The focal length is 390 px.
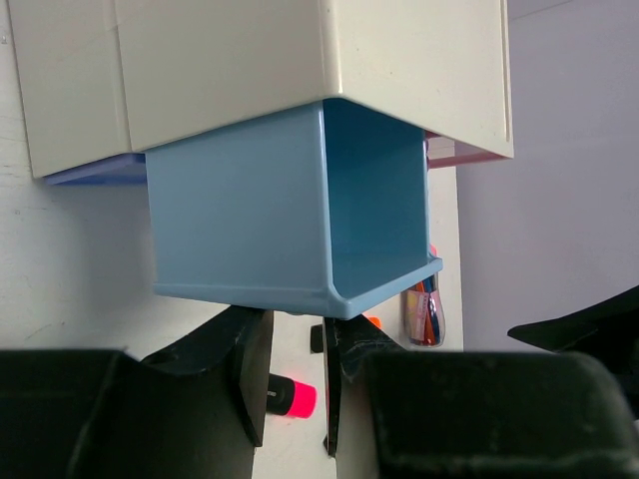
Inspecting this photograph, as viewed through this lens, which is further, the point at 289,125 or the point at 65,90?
the point at 65,90

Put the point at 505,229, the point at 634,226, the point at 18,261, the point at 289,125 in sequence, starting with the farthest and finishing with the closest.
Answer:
the point at 505,229 → the point at 634,226 → the point at 18,261 → the point at 289,125

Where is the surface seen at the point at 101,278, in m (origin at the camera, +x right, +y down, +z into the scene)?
(-0.107, 0.018, 0.198)

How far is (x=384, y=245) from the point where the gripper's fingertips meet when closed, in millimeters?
39

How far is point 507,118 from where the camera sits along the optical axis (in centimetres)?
24.9

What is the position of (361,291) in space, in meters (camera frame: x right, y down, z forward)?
(0.012, 0.012, 0.098)

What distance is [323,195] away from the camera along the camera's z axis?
0.09m

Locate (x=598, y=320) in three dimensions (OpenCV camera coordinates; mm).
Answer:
(248, 67, 336)

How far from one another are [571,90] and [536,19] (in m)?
0.15

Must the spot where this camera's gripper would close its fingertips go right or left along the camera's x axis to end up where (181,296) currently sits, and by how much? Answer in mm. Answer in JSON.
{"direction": "left", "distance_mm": 35}

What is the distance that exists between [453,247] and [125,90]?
2.190ft

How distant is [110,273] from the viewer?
202 mm

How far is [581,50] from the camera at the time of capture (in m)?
0.65

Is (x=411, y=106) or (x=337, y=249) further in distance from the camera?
(x=337, y=249)

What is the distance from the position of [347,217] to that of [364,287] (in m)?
0.07

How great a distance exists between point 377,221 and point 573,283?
2.203 ft

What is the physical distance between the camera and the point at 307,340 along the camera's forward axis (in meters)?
0.34

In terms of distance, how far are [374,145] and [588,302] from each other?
2.254 feet

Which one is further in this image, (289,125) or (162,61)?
(162,61)

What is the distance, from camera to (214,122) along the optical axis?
103mm

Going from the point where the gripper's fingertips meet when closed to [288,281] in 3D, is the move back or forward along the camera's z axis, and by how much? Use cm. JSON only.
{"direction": "back", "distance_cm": 5.2}

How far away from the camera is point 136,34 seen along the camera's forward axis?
117mm

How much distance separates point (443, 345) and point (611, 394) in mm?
666

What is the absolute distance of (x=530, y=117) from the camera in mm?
700

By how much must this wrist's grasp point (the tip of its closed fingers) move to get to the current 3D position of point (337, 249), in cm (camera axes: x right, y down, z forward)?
(1.7, -1.4, 2.0)

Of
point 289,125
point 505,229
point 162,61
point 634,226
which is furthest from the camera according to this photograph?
point 505,229

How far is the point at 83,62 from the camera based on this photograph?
13.7 cm
